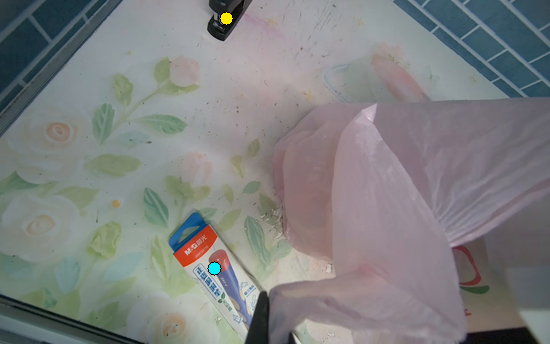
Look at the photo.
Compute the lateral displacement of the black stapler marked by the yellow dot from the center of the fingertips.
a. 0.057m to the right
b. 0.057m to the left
b
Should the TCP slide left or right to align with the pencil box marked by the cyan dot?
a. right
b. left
b
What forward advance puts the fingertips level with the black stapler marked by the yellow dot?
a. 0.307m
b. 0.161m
a
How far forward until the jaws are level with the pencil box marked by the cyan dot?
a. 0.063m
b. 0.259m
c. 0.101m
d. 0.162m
c
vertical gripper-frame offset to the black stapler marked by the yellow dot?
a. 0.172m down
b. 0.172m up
b
